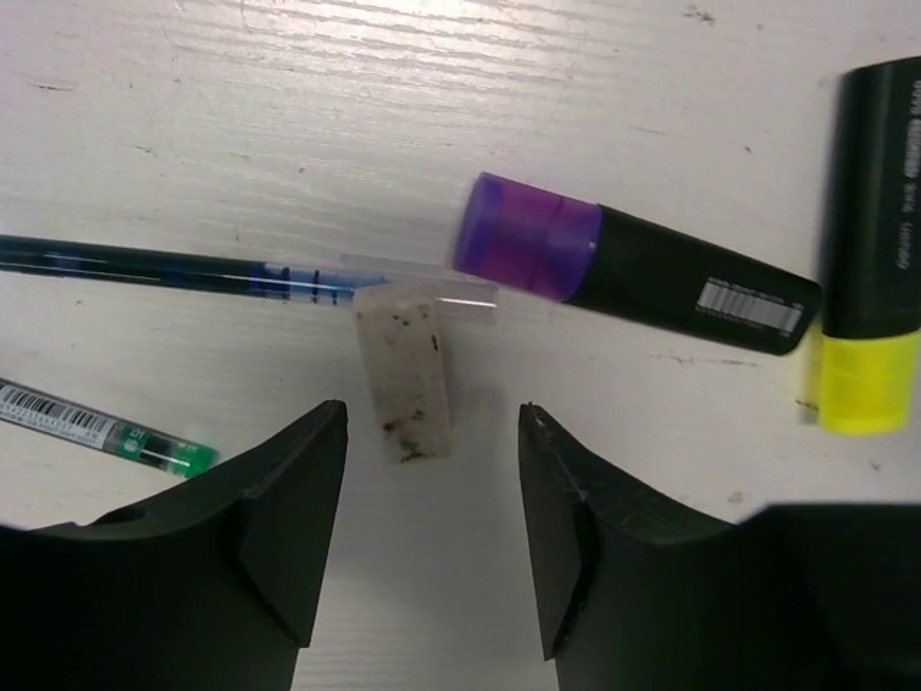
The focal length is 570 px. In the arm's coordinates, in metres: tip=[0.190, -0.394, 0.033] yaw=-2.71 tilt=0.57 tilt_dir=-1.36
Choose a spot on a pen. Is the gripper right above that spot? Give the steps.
Pen: at (159, 264)
Going straight down, the gripper lands at: (427, 404)
Error right in the picture ≈ -0.068 m
Error up in the picture ≈ 0.038 m
Picture right, in the arm's axes = (cos(yaw), sin(yaw)) = (cos(-2.71), sin(-2.71)) = (-0.908, -0.418)
Picture up, in the arm's axes = (-sin(yaw), cos(yaw)) = (0.418, -0.908)
Move = error right × picture right + error up × picture up = -0.068 × (-0.908, -0.418) + 0.038 × (0.418, -0.908) = (0.078, -0.006) m
Target = tip + move = (0.190, -0.394) + (0.078, -0.006) = (0.268, -0.400) m
Distance to move = √(0.078² + (-0.006)²) = 0.078 m
Lined up (within 0.02 m)? 0.078 ≥ 0.02, so no
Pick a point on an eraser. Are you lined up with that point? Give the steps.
Eraser: at (405, 370)
Going straight down, the gripper lands at: (427, 404)
Error right in the picture ≈ -0.006 m
Error up in the picture ≈ 0.011 m
Picture right, in the arm's axes = (cos(yaw), sin(yaw)) = (cos(-2.71), sin(-2.71)) = (-0.908, -0.418)
Picture up, in the arm's axes = (-sin(yaw), cos(yaw)) = (0.418, -0.908)
Move = error right × picture right + error up × picture up = -0.006 × (-0.908, -0.418) + 0.011 × (0.418, -0.908) = (0.010, -0.007) m
Target = tip + move = (0.190, -0.394) + (0.010, -0.007) = (0.200, -0.401) m
Distance to move = √(0.010² + (-0.007)²) = 0.012 m
Lined up (within 0.02 m)? 0.012 < 0.02, so yes
